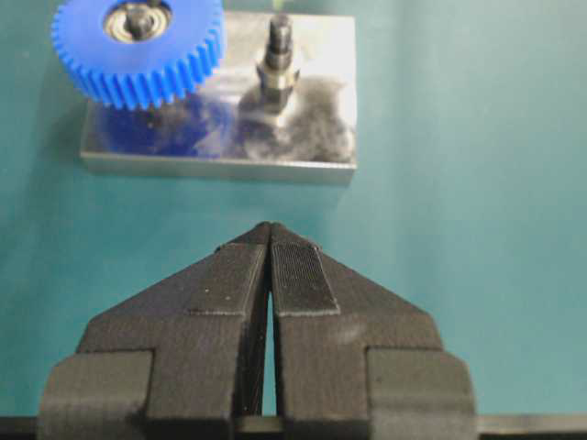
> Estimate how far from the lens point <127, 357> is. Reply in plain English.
I'd estimate 7.9 cm.
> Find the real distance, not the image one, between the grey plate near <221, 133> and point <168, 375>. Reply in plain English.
Straight line: 21.4 cm.
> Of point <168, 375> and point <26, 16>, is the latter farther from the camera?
Yes.
